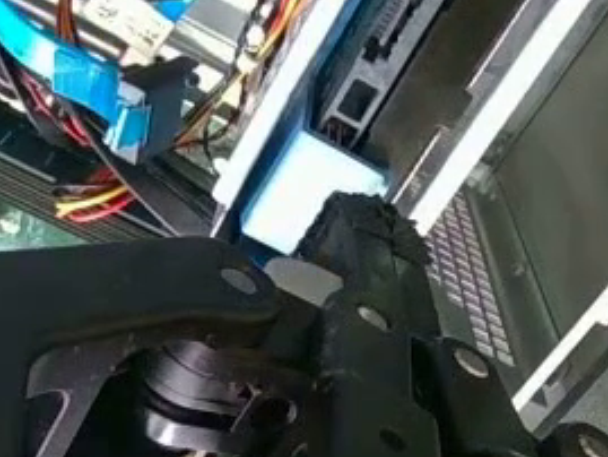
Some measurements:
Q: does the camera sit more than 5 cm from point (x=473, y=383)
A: Yes.
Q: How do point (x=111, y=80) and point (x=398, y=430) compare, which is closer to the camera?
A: Point (x=398, y=430) is closest.
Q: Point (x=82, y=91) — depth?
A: The depth is 15.5 cm.
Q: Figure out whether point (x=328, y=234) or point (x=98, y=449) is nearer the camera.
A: That's point (x=98, y=449).
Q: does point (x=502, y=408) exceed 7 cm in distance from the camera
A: Yes.
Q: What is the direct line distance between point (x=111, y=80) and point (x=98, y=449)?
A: approx 6.8 cm
